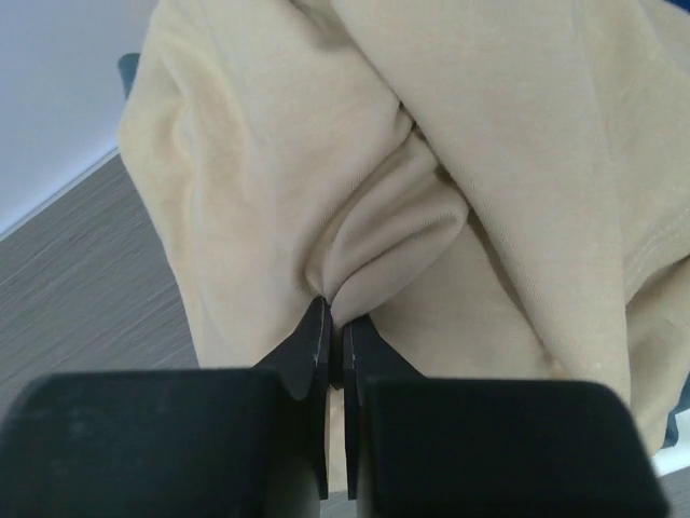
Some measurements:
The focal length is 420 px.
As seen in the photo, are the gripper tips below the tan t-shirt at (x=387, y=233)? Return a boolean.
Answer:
True.
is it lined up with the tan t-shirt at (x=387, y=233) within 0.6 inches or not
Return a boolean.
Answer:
False
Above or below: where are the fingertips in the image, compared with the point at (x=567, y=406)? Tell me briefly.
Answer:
In the image, the fingertips are above the point at (x=567, y=406).
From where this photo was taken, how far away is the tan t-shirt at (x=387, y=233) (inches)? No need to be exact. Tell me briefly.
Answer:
Depth: 5 inches.
